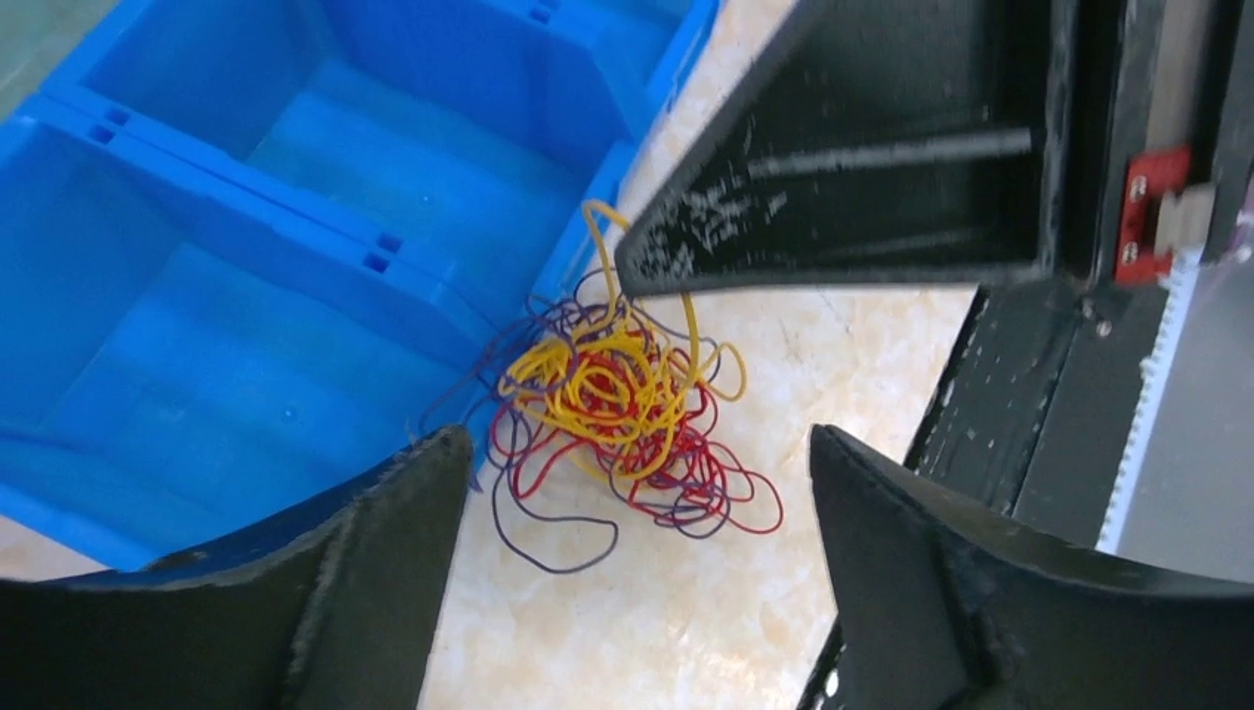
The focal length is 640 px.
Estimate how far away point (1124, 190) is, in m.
0.093
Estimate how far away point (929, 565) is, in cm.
8.6
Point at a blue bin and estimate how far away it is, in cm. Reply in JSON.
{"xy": [228, 351], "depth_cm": 36.1}
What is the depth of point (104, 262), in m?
0.331
